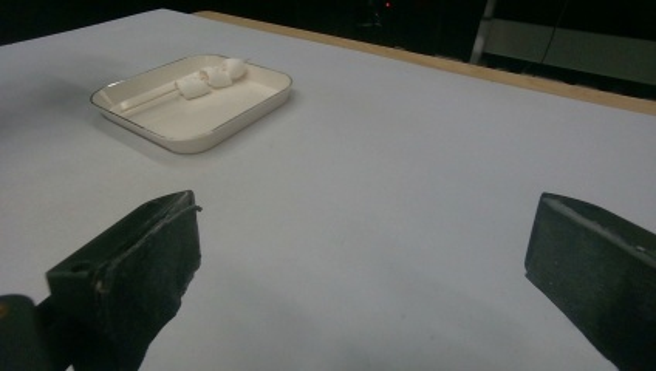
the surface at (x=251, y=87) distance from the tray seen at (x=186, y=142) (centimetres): 13
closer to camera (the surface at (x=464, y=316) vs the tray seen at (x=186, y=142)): surface at (x=464, y=316)
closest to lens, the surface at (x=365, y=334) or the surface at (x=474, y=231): surface at (x=365, y=334)
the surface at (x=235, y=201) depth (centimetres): 23
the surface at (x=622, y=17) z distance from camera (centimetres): 131
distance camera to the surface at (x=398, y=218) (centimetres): 22
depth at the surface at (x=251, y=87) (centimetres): 37
